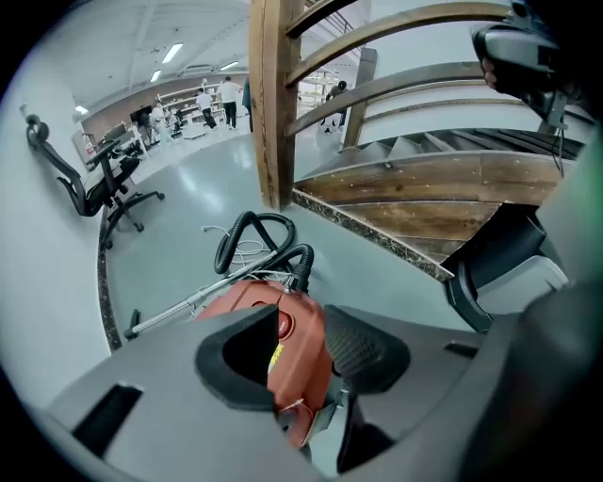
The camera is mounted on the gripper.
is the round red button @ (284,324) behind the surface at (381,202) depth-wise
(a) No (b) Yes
a

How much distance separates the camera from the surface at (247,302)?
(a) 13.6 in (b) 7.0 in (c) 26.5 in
b

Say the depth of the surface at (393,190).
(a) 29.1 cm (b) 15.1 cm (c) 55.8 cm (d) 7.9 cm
c

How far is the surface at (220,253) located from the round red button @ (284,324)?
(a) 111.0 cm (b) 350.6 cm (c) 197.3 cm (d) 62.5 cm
d

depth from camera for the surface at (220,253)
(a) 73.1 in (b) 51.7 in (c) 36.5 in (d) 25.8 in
d

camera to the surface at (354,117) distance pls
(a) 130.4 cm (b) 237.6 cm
a

